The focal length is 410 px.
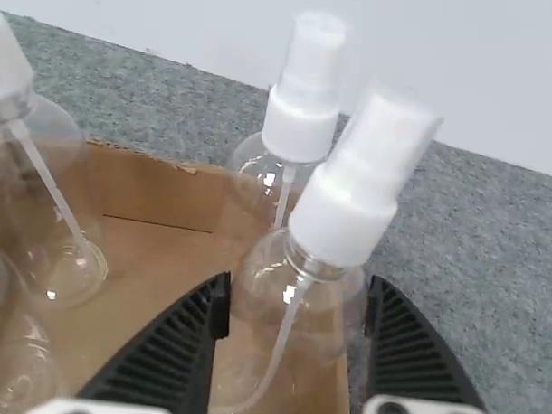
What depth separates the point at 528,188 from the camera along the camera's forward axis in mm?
329

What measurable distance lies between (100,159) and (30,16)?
0.687 feet

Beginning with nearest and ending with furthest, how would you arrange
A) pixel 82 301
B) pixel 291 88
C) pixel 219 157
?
pixel 291 88 → pixel 82 301 → pixel 219 157

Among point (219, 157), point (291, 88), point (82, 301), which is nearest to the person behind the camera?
point (291, 88)

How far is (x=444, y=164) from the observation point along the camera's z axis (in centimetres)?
32.7

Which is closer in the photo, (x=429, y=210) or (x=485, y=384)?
(x=485, y=384)

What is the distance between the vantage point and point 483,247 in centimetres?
27.8

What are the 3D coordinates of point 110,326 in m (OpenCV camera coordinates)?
(-0.080, 0.058, 0.200)

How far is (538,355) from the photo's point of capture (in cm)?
23.4

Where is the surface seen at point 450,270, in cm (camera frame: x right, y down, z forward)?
(11.1, 4.1, 26.0)

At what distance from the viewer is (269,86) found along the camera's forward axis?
340 millimetres

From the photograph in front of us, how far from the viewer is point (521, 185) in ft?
1.08

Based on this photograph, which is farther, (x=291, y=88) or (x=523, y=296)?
(x=523, y=296)

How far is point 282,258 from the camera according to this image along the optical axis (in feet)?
0.38

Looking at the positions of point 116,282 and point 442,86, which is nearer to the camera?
point 116,282

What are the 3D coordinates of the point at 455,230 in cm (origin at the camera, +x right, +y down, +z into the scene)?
(12.5, 1.6, 28.3)

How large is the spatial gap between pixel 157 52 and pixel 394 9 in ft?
0.61

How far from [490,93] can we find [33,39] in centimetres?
35.1

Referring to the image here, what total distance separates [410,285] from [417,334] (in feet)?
0.52

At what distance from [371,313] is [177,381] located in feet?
0.17

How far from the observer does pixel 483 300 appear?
25.0 cm

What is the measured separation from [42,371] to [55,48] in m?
0.24

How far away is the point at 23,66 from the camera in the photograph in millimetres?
124
